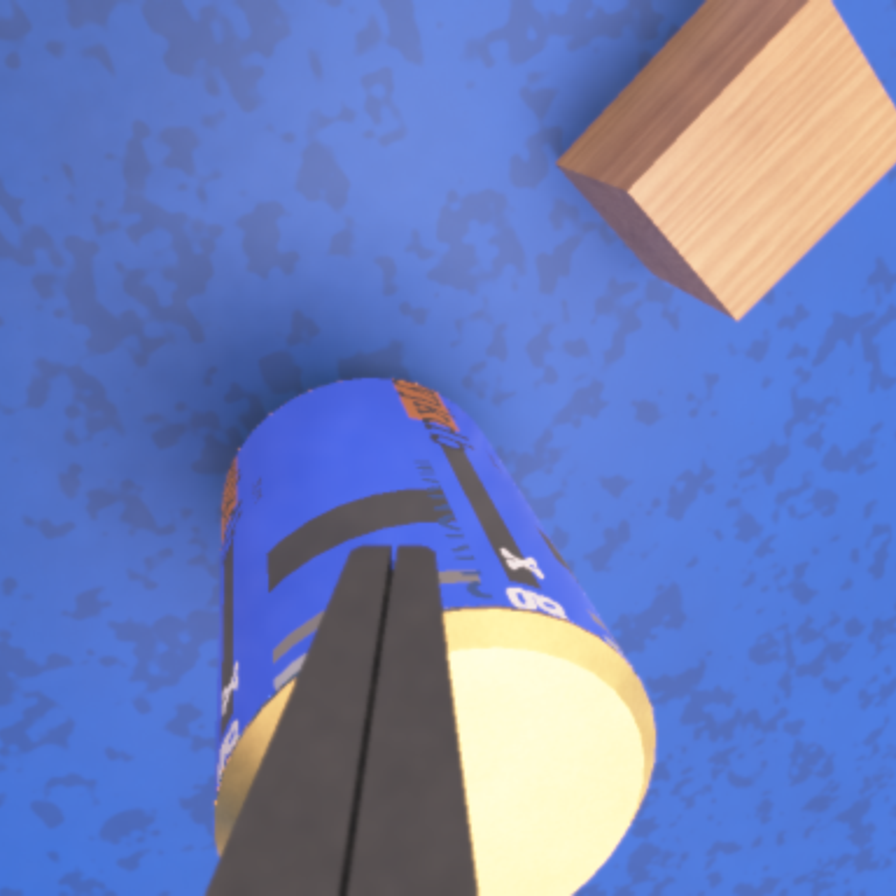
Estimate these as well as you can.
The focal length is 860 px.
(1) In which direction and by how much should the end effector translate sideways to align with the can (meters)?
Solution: Maybe 0.013 m to the right.
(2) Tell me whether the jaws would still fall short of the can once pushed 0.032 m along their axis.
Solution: No
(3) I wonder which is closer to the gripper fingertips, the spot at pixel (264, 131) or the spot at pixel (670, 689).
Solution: The spot at pixel (264, 131) — that one's closer.
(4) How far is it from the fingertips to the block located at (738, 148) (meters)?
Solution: 0.119 m from the fingertips.
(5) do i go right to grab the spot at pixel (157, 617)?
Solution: No
